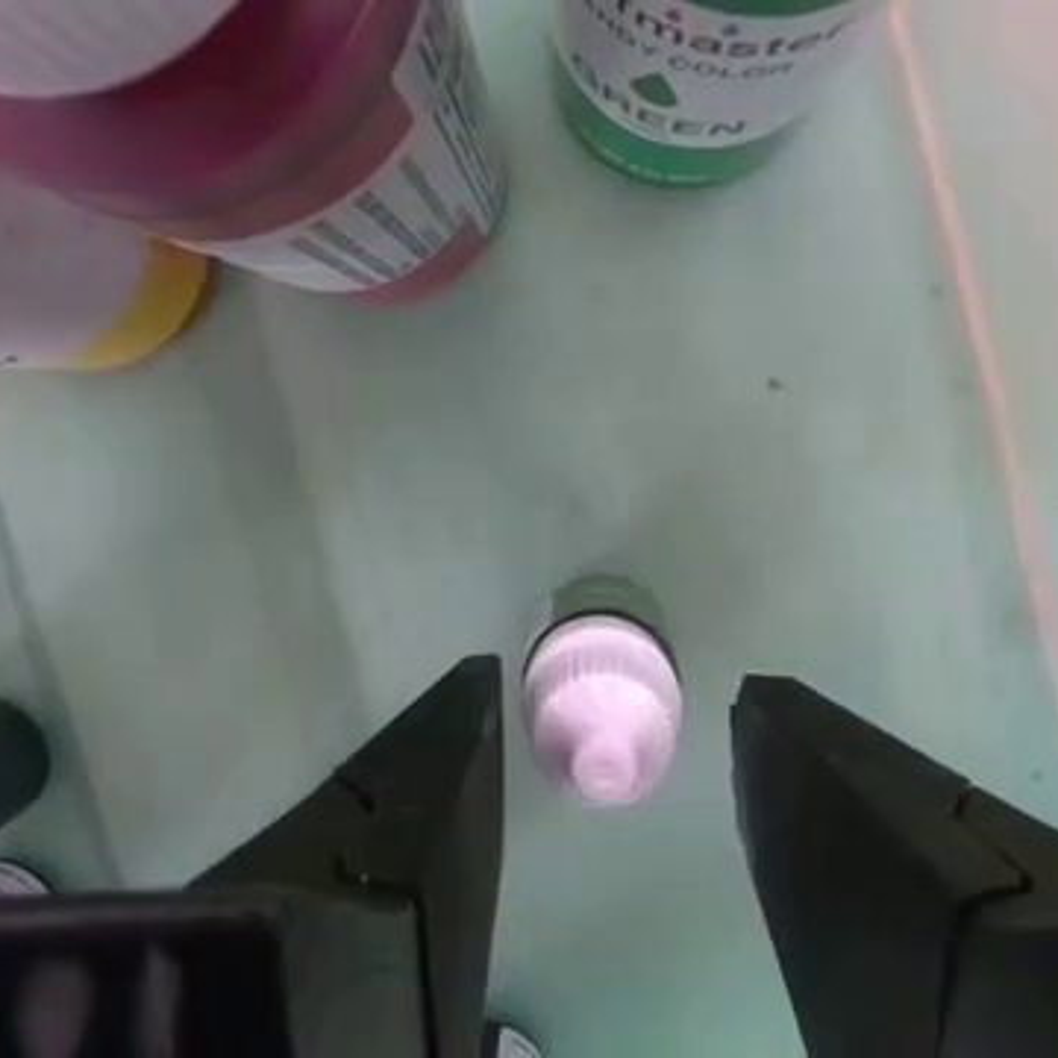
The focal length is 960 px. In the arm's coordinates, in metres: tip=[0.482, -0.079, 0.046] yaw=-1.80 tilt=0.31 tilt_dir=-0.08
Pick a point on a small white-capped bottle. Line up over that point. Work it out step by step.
Small white-capped bottle: at (598, 700)
Where the gripper would land: (631, 703)
Offset right in the picture ≈ -0.004 m
Offset up in the picture ≈ 0.004 m
Picture right, in the arm's axes = (cos(yaw), sin(yaw)) = (cos(-1.80), sin(-1.80)) = (-0.227, -0.974)
Picture up, in the arm's axes = (-sin(yaw), cos(yaw)) = (0.974, -0.227)
Move = offset right * picture right + offset up * picture up = -0.004 * (-0.227, -0.974) + 0.004 * (0.974, -0.227) = (0.005, 0.003) m
New position = tip + move = (0.482, -0.079) + (0.005, 0.003) = (0.487, -0.076) m
Length of the move = sqrt(0.005^2 + 0.003^2) = 0.006 m
Lined up already (within 0.02 m)? 0.006 < 0.02, so yes
